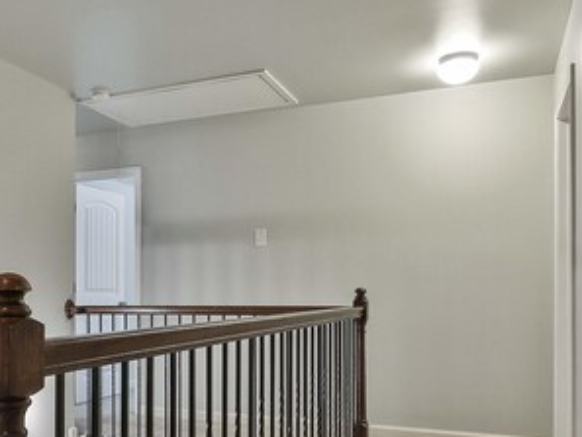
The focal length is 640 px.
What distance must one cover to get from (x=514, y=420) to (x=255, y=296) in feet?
6.23

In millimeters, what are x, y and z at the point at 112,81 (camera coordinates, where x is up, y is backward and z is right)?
(874, -4113, -1159)

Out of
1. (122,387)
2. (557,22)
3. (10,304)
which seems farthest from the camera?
(557,22)

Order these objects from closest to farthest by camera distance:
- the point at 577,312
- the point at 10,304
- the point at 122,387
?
the point at 10,304 → the point at 122,387 → the point at 577,312

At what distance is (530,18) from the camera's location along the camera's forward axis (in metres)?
3.39

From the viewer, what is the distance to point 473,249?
424cm

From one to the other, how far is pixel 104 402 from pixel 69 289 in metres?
1.19

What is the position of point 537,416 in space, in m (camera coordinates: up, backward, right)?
(-1.23, -3.99, 1.50)

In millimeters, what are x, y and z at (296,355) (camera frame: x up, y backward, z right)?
(-531, -2424, 18)

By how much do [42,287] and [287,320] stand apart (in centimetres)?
250

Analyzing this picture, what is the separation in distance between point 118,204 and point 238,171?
1.07m

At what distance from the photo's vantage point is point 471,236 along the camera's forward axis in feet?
14.0

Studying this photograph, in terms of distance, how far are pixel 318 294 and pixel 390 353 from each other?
0.65 metres

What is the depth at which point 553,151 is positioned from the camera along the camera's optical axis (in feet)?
13.3

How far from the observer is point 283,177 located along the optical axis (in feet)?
15.5

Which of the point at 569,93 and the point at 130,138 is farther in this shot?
the point at 130,138

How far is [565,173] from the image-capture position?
3628 millimetres

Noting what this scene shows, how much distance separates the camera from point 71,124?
4.33m

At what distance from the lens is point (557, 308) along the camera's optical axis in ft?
12.4

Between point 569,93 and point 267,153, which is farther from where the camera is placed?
point 267,153

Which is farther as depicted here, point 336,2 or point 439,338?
point 439,338

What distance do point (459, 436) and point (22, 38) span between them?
3515mm

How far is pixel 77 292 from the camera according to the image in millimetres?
4656
